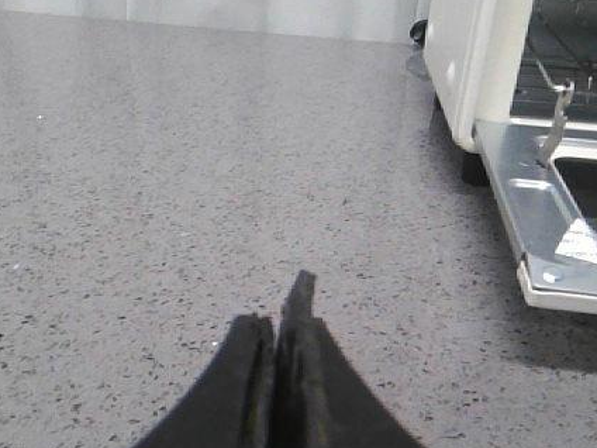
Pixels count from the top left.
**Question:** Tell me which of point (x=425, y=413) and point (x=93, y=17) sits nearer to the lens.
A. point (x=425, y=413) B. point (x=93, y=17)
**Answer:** A

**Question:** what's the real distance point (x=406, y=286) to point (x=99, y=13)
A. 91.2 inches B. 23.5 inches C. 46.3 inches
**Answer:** B

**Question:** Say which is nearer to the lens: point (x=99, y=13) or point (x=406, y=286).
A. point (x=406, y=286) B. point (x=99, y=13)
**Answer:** A

